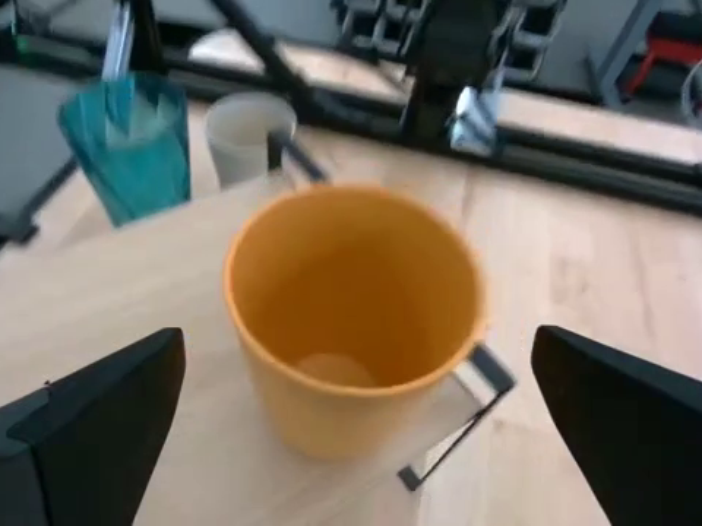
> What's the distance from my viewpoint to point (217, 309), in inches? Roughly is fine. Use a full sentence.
The depth of point (217, 309) is 10 inches.
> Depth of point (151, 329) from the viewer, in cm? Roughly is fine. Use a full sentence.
From the lens, point (151, 329) is about 23 centimetres away.
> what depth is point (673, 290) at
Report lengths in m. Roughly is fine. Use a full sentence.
From the lens, point (673, 290) is about 0.49 metres away.
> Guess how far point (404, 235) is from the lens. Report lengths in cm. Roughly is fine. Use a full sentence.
The camera sees point (404, 235) at a depth of 17 centimetres.
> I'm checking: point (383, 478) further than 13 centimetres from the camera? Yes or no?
Yes.
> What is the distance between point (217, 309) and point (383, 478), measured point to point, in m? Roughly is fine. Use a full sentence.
Measured point to point, point (217, 309) and point (383, 478) are 0.12 metres apart.
